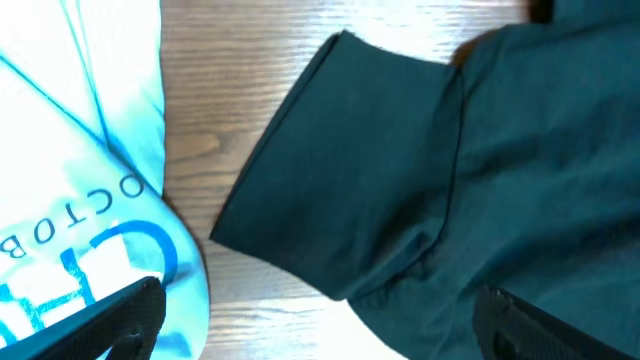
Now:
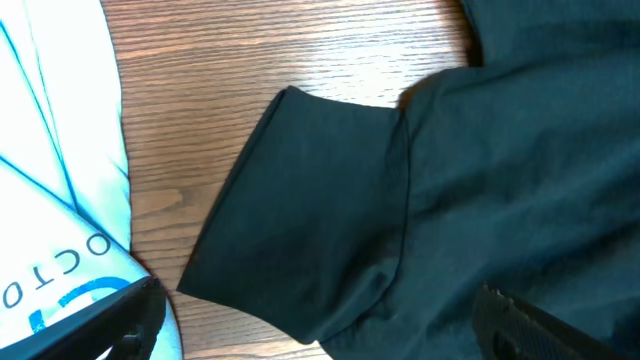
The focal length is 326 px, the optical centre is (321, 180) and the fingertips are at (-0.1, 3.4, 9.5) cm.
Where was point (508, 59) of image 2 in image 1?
[579, 17]
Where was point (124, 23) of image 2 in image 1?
out of view
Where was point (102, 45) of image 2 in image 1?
out of view
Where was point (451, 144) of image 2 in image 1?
[508, 105]
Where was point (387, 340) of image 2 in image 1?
[421, 300]
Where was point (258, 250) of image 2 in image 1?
[294, 204]
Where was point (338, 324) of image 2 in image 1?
[371, 283]
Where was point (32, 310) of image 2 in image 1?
[64, 248]
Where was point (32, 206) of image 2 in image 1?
[64, 139]
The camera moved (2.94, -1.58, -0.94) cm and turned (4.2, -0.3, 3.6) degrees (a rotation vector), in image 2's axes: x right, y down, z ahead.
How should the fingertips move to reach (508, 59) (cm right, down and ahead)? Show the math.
Match in image 1: (579, 17)
Lens distortion: small
Without the rotation = (579, 17) rotated by (-4.2, 0.3, -3.6) degrees = (563, 30)
Shift in x = 563 − 508 = 55 px
Pixels from centre = 563 − 321 = 242 px
Depth = (focal length × move right − pixels from centre × move ahead) / shift = (326 × 2.94 − 242 × (-0.94)) / 55 = (958.44 − (-227.48)) / 55 = 1185.92 / 55 = 21.6 cm
Right of the camera ≈ 12.6 cm
Down from the camera ≈ -8.1 cm
From the fingertips = (right, down, depth) − fingertips = (12.6, -8.1, 21.6) − (-0.1, 3.4, 9.5) = (12.7, -11.5, 12.1) cm
Between the fingers? no
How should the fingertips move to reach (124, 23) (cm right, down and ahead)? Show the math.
Match in image 1: out of view, so can't triangulate
Depth by eye ≈ 20.3 cm
Right of the camera ≈ -12.4 cm
Down from the camera ≈ -9.9 cm
From the fingertips = (right, down, depth) − fingertips = (-12.4, -9.9, 20.3) − (-0.1, 3.4, 9.5) = (-12.3, -13.3, 10.8) cm
Between the fingers? no
